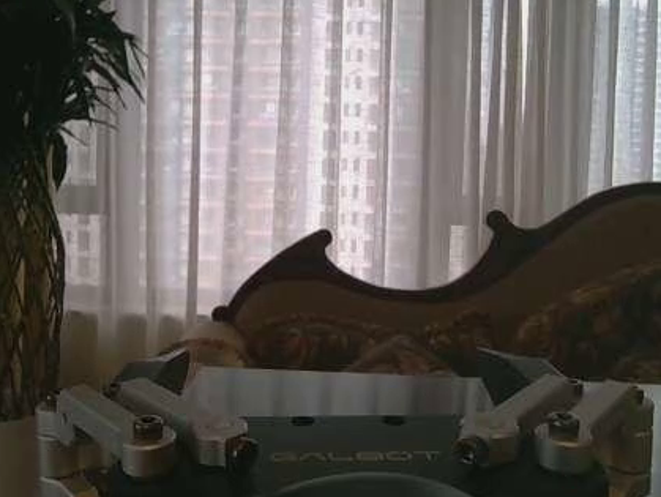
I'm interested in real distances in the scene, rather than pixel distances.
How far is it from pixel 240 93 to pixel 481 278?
121.0 cm

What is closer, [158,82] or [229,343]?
[229,343]

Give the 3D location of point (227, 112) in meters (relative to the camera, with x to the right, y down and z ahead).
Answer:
(-0.418, -0.551, 2.479)

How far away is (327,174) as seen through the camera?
8.252 ft

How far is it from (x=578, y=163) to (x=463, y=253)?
23.41 inches

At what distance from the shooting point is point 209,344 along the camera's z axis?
5.403 feet

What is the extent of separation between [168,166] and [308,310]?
0.99 meters

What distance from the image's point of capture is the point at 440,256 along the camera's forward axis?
255.5cm

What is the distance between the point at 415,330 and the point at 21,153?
125.9 cm

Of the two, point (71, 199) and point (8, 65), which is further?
point (71, 199)

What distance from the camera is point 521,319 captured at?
1812mm

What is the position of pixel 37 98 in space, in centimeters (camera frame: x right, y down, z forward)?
(-84.2, -42.9, 171.6)

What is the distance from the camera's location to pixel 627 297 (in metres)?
1.73

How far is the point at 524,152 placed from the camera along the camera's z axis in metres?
2.53

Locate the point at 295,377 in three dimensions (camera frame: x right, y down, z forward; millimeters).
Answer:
(-40, 145, 706)

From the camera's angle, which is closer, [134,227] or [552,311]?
[552,311]

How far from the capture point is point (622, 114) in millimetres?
2539

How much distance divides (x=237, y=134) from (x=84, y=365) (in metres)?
1.16

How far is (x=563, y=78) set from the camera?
2.52m

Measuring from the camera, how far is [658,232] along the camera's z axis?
1.91 metres

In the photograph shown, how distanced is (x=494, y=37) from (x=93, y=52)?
154.3cm
